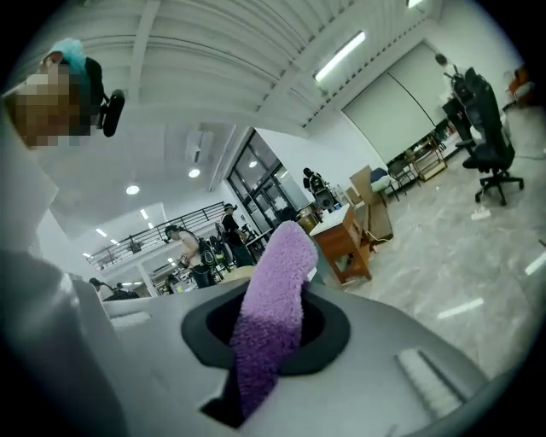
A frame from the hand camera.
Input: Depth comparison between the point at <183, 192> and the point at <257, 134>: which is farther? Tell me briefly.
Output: the point at <183, 192>
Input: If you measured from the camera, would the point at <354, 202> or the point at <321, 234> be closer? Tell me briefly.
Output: That's the point at <321, 234>.
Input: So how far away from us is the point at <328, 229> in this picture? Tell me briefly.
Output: About 129 cm.
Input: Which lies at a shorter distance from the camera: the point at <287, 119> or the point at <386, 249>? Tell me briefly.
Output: Closer: the point at <386, 249>
